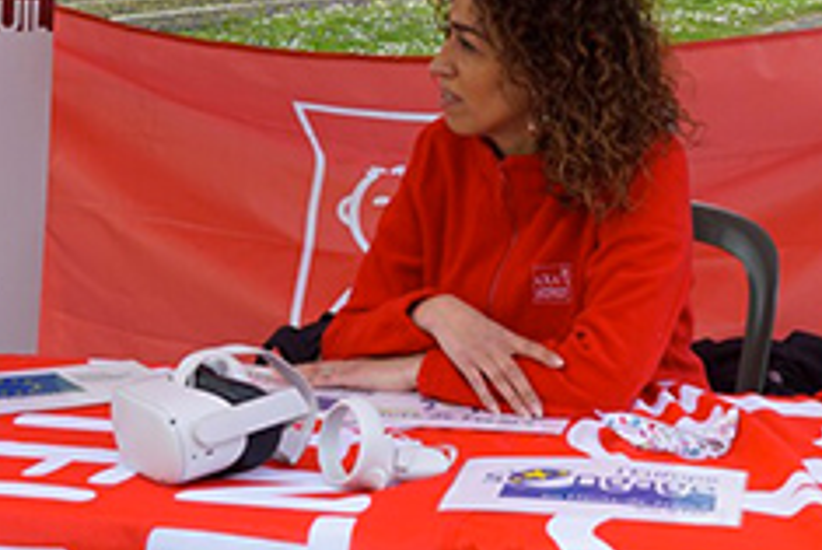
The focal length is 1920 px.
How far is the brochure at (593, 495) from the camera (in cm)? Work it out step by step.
Edges: (451, 480), (744, 495)
Real span ≈ 30.1 cm
Apparent span = √((744 - 451)² + (495 - 480)²) = 293 px
Depth = focal length × real span / apparent span = 1920 × 30.1 / 293 = 197.2 cm
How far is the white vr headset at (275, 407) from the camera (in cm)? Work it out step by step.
Edges: (113, 439), (428, 450)
Real span ≈ 32.5 cm
Apparent span = √((428 - 113)² + (450 - 439)²) = 315 px
Depth = focal length × real span / apparent span = 1920 × 32.5 / 315 = 198.1 cm
